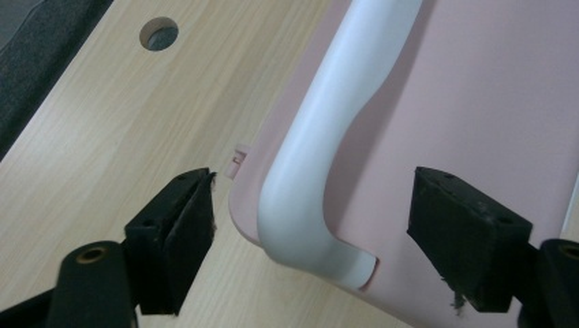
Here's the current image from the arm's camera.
<question>What is the depth value of point column 481, row 78? In centimeters, please. Tell me briefly.</question>
<answer>The depth is 16.1 cm.</answer>
<question>Is point column 23, row 234 or is point column 283, row 257 the farther one from the camera? Tell me briefly.</question>
<answer>Point column 23, row 234 is the more distant one.</answer>
<question>Which one is closer up, point column 464, row 205 or point column 253, row 69? Tell me briefly.</question>
<answer>I'd say point column 464, row 205.</answer>
